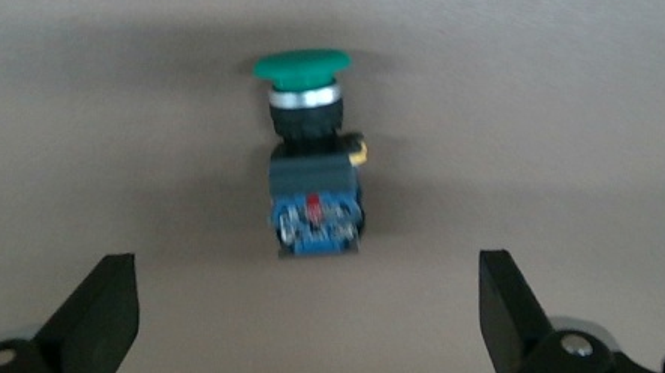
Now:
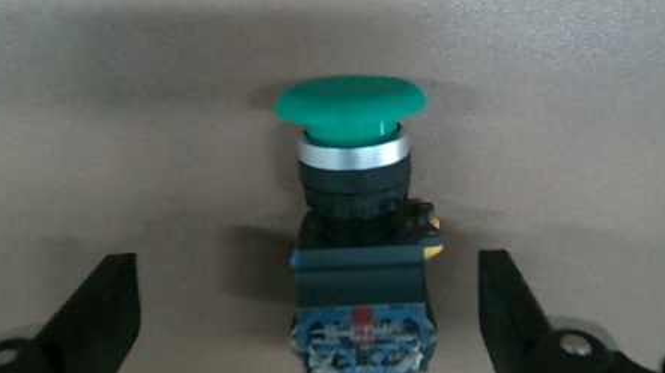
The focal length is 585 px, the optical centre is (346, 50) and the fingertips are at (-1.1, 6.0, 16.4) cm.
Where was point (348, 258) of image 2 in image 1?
[302, 164]
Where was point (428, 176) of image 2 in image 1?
[359, 116]
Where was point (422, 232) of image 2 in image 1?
[350, 147]
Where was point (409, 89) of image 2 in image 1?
[341, 54]
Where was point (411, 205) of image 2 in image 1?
[347, 134]
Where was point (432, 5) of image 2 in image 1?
out of view
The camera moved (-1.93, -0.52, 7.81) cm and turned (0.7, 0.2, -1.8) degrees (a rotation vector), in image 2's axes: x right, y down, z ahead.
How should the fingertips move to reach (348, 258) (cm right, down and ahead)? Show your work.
Same point in image 1: (302, 164)
Lens distortion: small
Corrected for the turn = (302, 164) rotated by (-0.7, -0.2, 1.8) degrees = (296, 170)
Shift in y = 170 - 258 = -88 px
Pixels from centre = 170 - 50 = 120 px
Depth = (focal length × move down - pixels from centre × move ahead) / shift = (585 × (-0.52) - 120 × 7.81) / (-88) = (-304.2 - 937.2) / (-88) = -1241.4 / (-88) = 14.1 cm
Right of the camera = (x - centre x) × depth / focal length = (348 - 346) × 14.1 / 585 = 0.0 cm
Down from the camera = (y - centre y) × depth / focal length = (258 - 50) × 14.1 / 585 = 5.0 cm
From the fingertips = (right, down, depth) - fingertips = (0.0, 5.0, 14.1) - (-1.1, 6.0, 16.4) = (1.1, -1.0, -2.3) cm
Would the fingertips close on that exact spot? maybe
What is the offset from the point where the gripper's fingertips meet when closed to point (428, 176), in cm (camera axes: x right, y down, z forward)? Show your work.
Same point in image 1: (359, 116)
Lens distortion: small
Corrected for the turn = (359, 116) rotated by (-0.7, -0.2, 1.8) degrees = (355, 124)
Shift in x = 355 - 428 = -73 px
Pixels from centre = 355 - 346 = 9 px
Depth = (focal length × move right - pixels from centre × move ahead) / shift = (585 × (-1.93) - 9 × 7.81) / (-73) = (-1129.05 - 70.29) / (-73) = -1199.34 / (-73) = 16.4 cm
Right of the camera = (x - centre x) × depth / focal length = (428 - 346) × 16.4 / 585 = 2.3 cm
Down from the camera = (y - centre y) × depth / focal length = (176 - 50) × 16.4 / 585 = 3.5 cm
From the fingertips = (right, down, depth) - fingertips = (2.3, 3.5, 16.4) - (-1.1, 6.0, 16.4) = (3.4, -2.5, 0.0) cm
Would the fingertips close on that exact spot? no
